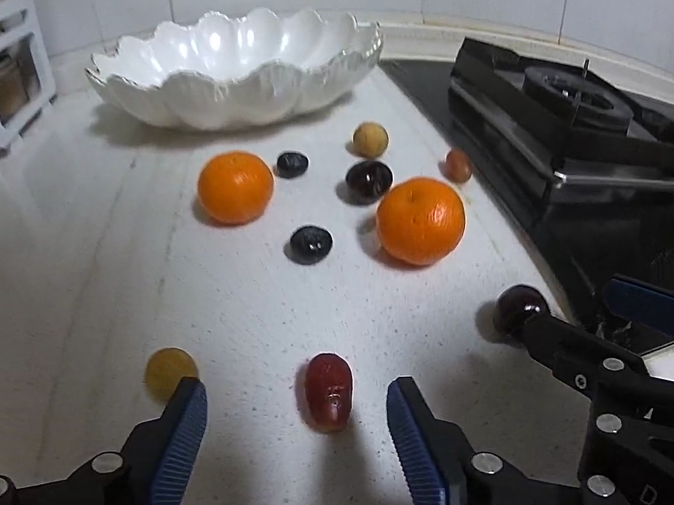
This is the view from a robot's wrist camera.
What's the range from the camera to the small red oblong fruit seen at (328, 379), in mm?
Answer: around 150 mm
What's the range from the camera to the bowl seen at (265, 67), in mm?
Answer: around 244 mm
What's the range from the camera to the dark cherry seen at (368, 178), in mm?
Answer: around 235 mm
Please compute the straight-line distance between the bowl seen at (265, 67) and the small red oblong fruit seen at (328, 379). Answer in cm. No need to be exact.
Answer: around 20 cm
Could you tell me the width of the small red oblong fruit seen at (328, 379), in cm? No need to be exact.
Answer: around 2 cm
